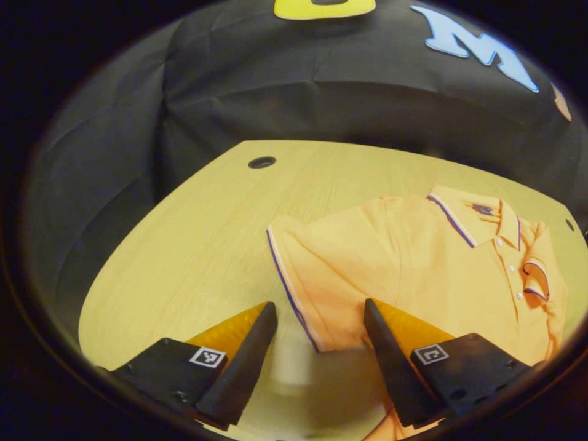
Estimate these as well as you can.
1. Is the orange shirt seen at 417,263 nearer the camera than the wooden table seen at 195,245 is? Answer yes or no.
Yes.
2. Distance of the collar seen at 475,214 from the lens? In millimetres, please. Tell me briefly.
Along the camera's viewing axis, the collar seen at 475,214 is 203 mm out.
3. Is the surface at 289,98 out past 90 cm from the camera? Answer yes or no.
No.
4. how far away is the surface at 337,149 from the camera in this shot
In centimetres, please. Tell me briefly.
From the lens, the surface at 337,149 is about 41.6 cm away.
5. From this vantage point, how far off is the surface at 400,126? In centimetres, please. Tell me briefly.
The estimated depth of the surface at 400,126 from the camera is 37.2 cm.
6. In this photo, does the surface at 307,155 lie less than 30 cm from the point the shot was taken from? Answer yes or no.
No.
